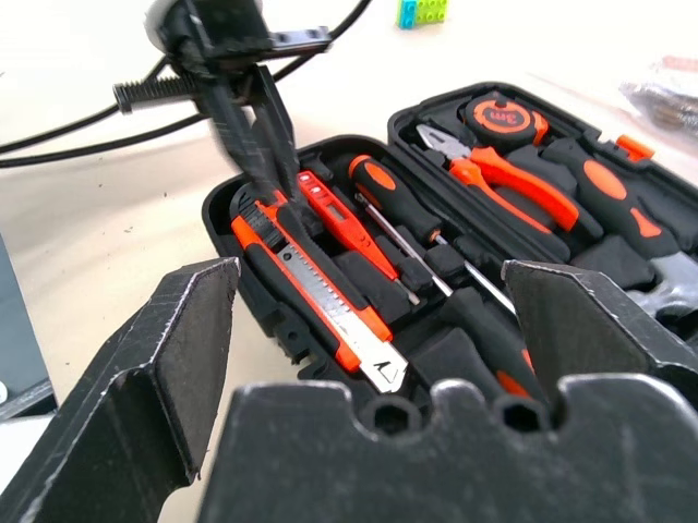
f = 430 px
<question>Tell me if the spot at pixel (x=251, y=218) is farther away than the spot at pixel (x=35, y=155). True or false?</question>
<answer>False</answer>
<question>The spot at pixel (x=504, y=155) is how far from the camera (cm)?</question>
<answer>32.8cm</answer>
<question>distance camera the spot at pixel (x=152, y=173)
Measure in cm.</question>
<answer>32.5cm</answer>
